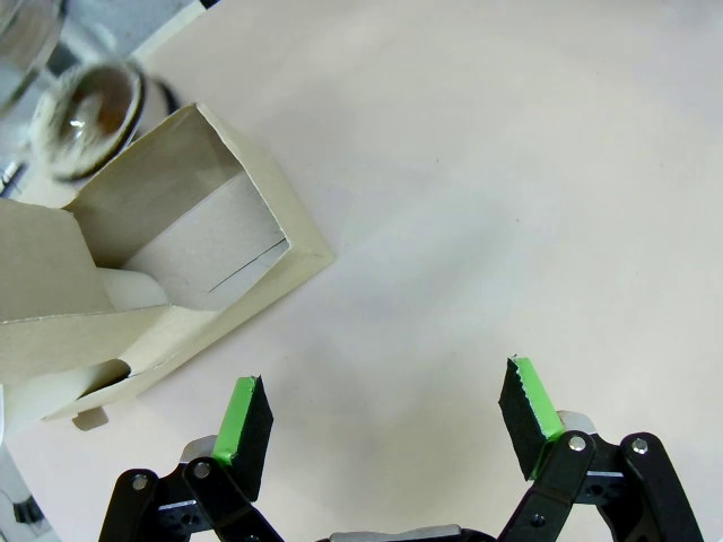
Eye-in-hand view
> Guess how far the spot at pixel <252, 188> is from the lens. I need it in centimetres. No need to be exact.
It's about 26 centimetres away.
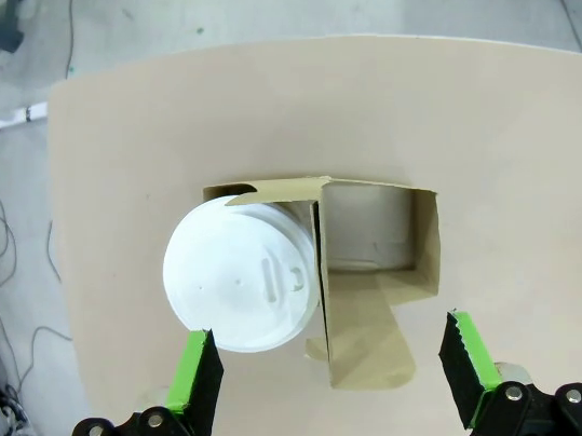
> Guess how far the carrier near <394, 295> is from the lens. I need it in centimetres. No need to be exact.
It's about 33 centimetres away.
